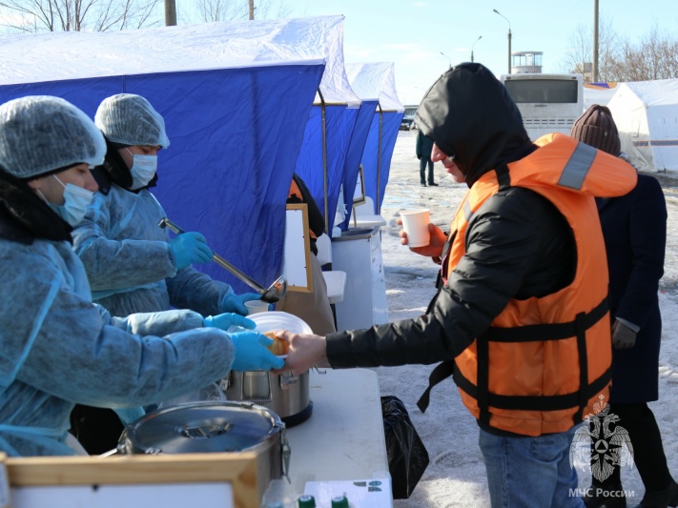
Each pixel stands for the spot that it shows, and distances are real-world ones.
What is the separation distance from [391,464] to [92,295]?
4.91 feet

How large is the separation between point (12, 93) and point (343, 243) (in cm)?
302

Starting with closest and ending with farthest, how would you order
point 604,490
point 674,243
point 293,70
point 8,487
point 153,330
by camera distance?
point 8,487 → point 153,330 → point 604,490 → point 293,70 → point 674,243

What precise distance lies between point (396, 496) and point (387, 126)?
28.3 feet

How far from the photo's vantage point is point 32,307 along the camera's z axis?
1.50 metres

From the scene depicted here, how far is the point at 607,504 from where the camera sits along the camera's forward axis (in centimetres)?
346

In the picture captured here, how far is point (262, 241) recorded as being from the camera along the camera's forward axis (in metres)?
4.67

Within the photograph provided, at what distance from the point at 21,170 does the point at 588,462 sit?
348 centimetres

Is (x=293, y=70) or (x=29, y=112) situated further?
(x=293, y=70)

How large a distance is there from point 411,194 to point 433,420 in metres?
12.7

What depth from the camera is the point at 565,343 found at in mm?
2005

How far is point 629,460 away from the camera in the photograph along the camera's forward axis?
3953 mm

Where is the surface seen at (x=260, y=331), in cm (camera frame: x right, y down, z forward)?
(-25, 25, 228)

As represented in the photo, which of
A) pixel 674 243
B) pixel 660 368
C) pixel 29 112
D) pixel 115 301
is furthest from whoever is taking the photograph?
pixel 674 243

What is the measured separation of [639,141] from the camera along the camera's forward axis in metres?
20.3

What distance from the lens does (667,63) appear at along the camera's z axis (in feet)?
129

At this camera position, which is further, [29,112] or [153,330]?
[153,330]

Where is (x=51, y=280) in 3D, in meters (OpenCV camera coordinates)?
(-0.63, 0.06, 1.53)

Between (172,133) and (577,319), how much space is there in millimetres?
3257

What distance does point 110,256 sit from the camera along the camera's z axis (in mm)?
2587

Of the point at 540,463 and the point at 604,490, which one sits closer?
the point at 540,463

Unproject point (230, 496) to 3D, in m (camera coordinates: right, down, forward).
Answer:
(-0.17, 0.37, 1.08)

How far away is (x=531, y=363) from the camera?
2023 mm
